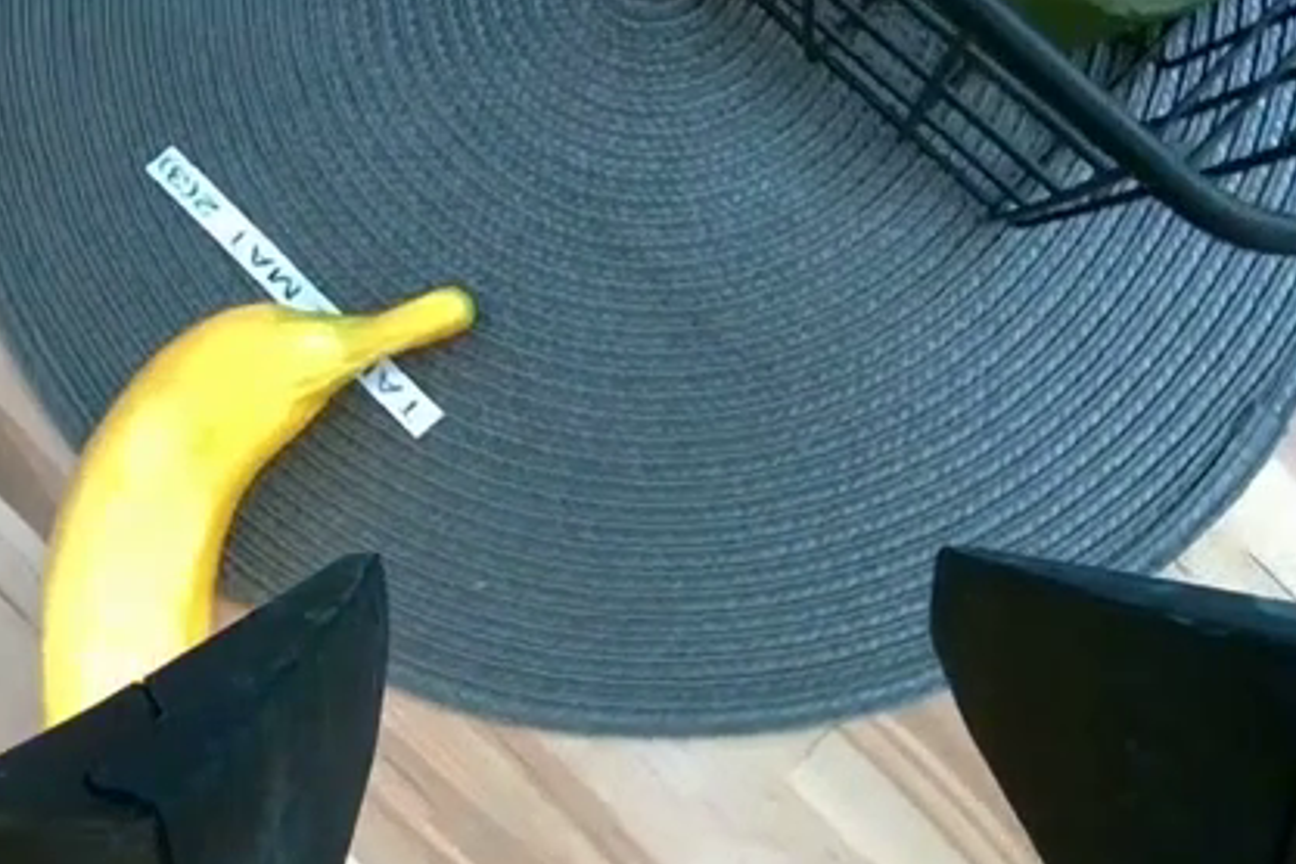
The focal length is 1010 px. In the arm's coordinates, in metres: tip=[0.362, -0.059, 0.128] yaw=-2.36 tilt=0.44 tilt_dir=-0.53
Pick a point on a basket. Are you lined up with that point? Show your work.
Basket: pixel (1282, 76)
Spot straight below the gripper: (683, 532)
Error right in the image ≈ 0.140 m
Error up in the image ≈ 0.107 m
Image right, in the arm's axes = (cos(yaw), sin(yaw)) = (cos(-2.36), sin(-2.36)) = (-0.710, -0.704)
Image up, in the arm's axes = (-sin(yaw), cos(yaw)) = (0.704, -0.710)
Move = error right · image right + error up · image up = 0.140 · (-0.710, -0.704) + 0.107 · (0.704, -0.710) = (-0.024, -0.175) m
New position = tip + move = (0.362, -0.059) + (-0.024, -0.175) = (0.338, -0.234) m
Distance to move = √((-0.024)² + (-0.175)²) = 0.177 m
Lined up (within 0.02 m)? 0.177 ≥ 0.02, so no
